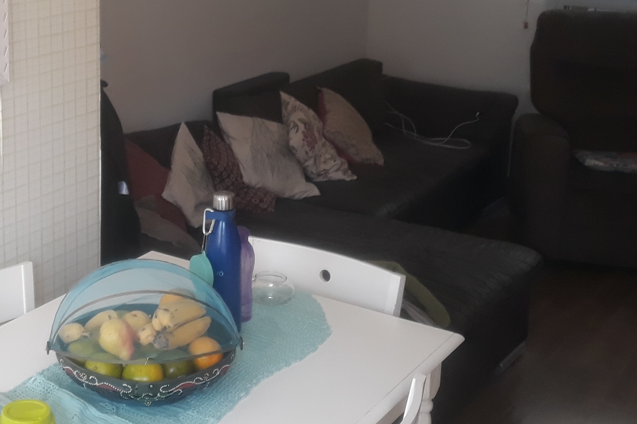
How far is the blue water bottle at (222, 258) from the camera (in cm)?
242.6
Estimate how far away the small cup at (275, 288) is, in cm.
259.8
